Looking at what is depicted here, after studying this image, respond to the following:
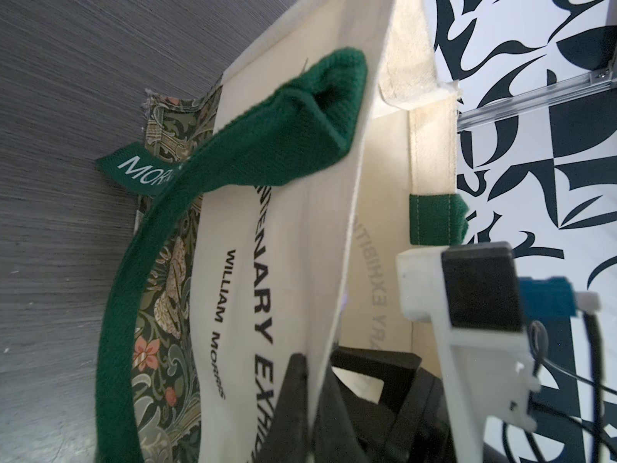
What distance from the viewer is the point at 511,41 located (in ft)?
1.887

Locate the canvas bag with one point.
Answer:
[288, 208]

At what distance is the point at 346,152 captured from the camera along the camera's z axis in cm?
7.6

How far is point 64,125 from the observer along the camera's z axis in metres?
0.187

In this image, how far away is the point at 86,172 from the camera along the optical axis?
0.641 feet

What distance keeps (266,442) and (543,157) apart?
853 mm

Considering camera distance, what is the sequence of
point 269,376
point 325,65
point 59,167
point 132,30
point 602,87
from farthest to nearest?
1. point 602,87
2. point 132,30
3. point 59,167
4. point 269,376
5. point 325,65

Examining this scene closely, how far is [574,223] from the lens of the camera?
0.619 metres

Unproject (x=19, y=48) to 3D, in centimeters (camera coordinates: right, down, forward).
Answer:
(-20.1, -11.9, 17.1)

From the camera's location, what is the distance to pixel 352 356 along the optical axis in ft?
0.553

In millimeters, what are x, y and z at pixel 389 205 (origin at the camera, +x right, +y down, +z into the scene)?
(74, -23, 241)

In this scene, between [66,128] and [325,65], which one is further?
[66,128]

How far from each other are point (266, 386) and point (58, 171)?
0.211 meters

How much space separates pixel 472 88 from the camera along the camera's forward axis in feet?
2.207

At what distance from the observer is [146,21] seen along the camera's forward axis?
0.232 m

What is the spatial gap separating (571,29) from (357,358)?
770 millimetres

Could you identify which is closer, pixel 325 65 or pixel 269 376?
pixel 325 65

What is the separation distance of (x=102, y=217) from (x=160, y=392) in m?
0.149
